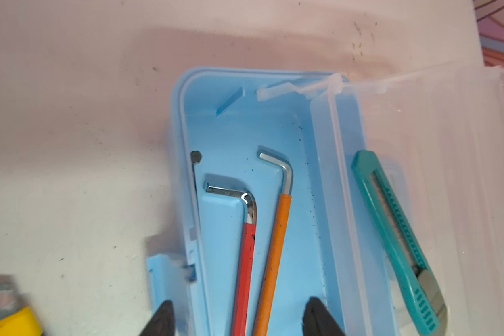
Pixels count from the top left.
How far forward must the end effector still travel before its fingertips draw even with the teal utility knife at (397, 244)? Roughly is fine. The forward distance from the fingertips along the tool axis to the teal utility knife at (397, 244) is 9 centimeters.
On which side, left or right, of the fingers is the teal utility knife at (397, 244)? From the hand's current position, the teal utility knife at (397, 244) is to the right.
